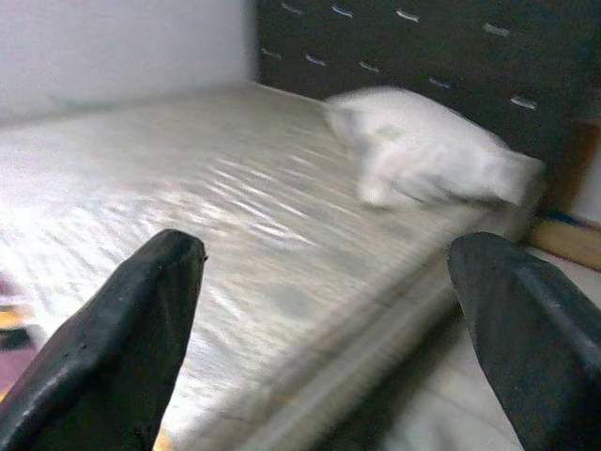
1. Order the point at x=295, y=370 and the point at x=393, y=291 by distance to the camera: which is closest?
point at x=295, y=370
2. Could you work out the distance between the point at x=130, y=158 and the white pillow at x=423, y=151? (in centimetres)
75.8
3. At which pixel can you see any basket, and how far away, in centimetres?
not in frame
